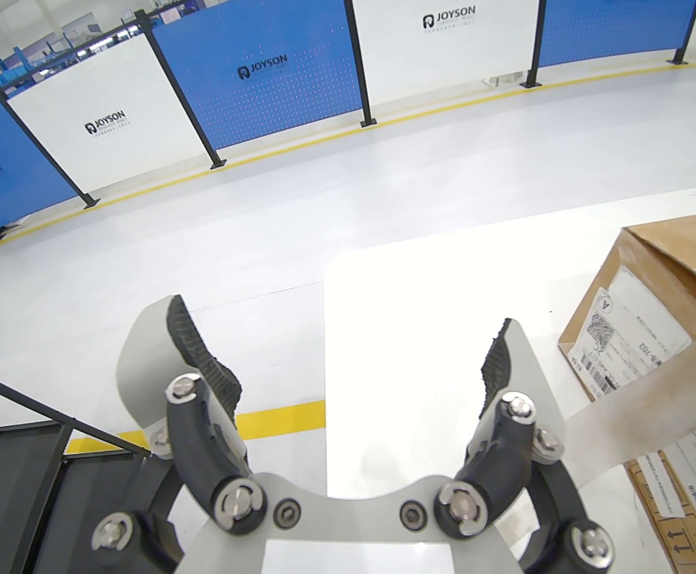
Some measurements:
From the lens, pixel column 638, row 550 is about 24 centimeters away.
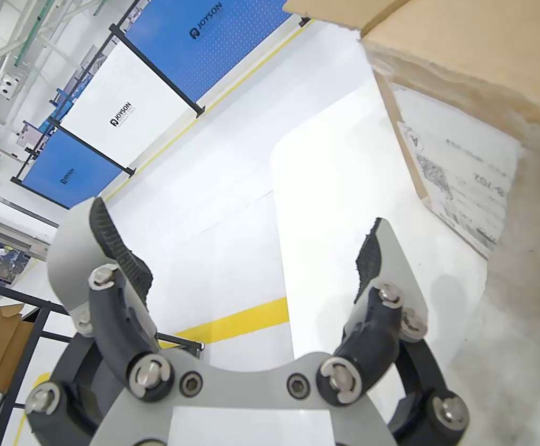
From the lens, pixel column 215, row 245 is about 149 centimeters away.
